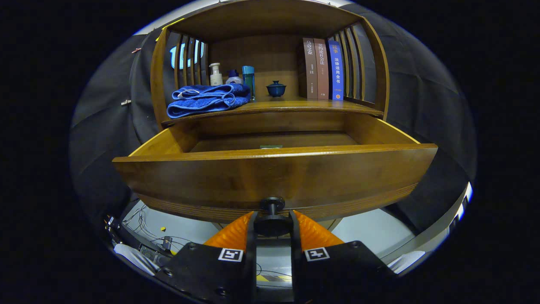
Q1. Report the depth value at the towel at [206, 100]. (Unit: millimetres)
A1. About 253 millimeters.

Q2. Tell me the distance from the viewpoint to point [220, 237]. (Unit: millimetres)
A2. About 82 millimeters.

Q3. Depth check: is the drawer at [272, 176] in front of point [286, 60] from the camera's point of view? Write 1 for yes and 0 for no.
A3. 1

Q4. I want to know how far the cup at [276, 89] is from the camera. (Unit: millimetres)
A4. About 430 millimeters.

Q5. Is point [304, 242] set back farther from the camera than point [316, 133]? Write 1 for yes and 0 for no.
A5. 0

